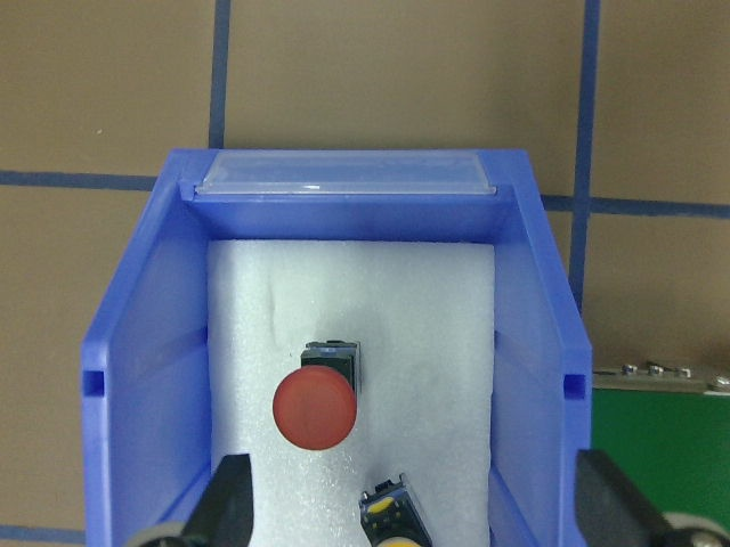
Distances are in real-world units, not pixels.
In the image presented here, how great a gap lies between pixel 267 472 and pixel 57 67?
29.2cm

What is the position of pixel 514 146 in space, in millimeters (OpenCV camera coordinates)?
(94, -83, 340)

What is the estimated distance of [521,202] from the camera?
26.4cm

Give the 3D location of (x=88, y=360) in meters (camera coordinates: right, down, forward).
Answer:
(-0.112, 0.034, 0.212)

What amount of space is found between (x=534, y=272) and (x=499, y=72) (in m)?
0.16

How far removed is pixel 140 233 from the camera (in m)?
0.26

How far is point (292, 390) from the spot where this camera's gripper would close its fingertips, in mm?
91

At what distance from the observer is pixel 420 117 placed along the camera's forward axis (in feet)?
1.12

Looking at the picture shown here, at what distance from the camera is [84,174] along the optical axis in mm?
345

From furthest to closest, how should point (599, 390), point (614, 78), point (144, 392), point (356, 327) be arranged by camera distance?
point (614, 78) > point (356, 327) > point (599, 390) > point (144, 392)

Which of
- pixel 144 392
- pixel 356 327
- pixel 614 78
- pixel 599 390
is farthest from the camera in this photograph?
pixel 614 78

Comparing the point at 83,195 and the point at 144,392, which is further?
the point at 83,195

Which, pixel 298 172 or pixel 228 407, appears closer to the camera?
pixel 298 172

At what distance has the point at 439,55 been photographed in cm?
33.8

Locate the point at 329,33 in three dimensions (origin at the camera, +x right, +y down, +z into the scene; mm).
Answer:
(-25, -155, 339)

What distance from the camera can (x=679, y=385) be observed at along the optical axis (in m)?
0.28

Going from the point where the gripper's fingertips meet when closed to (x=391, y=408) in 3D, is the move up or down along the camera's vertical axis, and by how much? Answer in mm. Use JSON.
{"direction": "down", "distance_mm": 22}

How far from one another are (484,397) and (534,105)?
187 millimetres

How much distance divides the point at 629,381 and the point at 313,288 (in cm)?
18.0

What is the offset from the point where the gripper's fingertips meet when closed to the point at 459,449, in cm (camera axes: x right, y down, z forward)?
(4.2, 4.6, 15.5)

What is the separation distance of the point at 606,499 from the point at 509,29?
11.85 inches

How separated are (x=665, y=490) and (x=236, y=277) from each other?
0.26 m

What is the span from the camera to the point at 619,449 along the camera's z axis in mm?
276

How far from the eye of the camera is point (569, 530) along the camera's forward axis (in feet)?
0.69

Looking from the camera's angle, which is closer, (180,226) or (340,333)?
(180,226)

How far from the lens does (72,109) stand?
34.4 centimetres

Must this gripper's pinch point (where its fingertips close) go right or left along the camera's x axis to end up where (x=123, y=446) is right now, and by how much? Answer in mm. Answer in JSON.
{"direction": "left", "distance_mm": 117}
